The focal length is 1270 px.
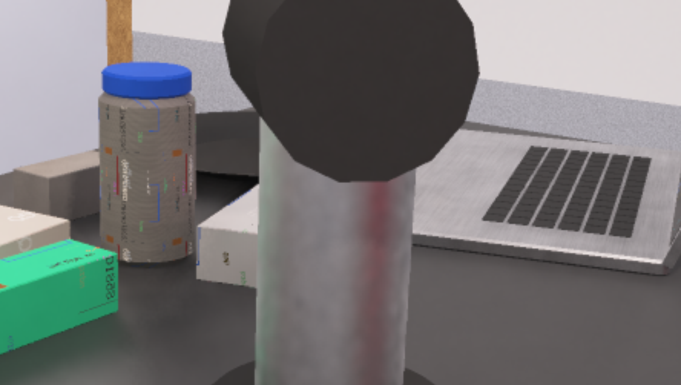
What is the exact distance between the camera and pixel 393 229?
1.792ft

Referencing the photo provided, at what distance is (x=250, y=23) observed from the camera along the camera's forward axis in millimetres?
522

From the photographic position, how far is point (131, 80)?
2.725ft

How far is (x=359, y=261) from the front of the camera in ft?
1.774

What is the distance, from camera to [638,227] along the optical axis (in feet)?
3.175

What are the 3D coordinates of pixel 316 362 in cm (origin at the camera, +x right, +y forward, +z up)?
(-1.0, 55.2, -7.4)

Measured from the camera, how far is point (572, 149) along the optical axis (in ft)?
3.970

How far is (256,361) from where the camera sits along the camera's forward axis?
57.7cm

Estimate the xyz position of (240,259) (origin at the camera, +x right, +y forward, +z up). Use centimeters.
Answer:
(-6.6, 83.5, -4.4)

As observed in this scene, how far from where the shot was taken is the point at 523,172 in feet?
3.653

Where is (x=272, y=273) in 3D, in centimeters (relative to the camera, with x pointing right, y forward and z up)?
(-3.0, 55.3, -3.5)

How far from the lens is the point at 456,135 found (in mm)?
1248
